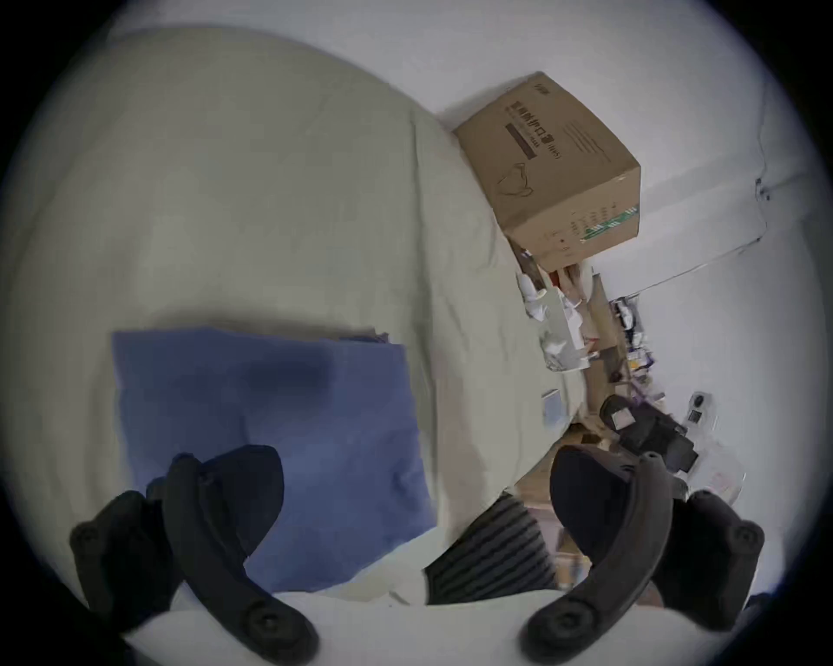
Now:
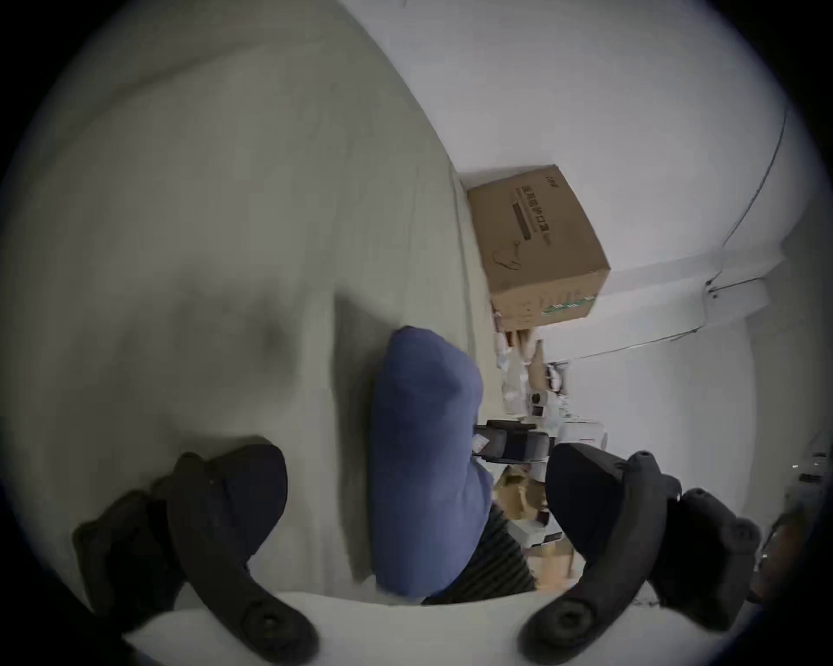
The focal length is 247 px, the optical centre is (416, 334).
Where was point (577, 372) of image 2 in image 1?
[646, 305]
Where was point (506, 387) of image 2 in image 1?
[548, 339]
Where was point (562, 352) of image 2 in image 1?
[625, 285]
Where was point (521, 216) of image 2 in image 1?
[519, 135]
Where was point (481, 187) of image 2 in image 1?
[468, 120]
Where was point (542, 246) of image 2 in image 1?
[551, 161]
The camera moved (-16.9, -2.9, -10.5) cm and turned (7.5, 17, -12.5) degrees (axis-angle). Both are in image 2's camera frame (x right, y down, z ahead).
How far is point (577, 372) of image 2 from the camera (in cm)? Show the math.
In image 1: (646, 305)
Lens distortion: too large to triangulate
Depth by eye ≈ 249.7 cm
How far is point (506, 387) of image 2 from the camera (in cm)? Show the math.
In image 1: (548, 339)
Lens distortion: too large to triangulate
Depth by eye ≈ 80.6 cm
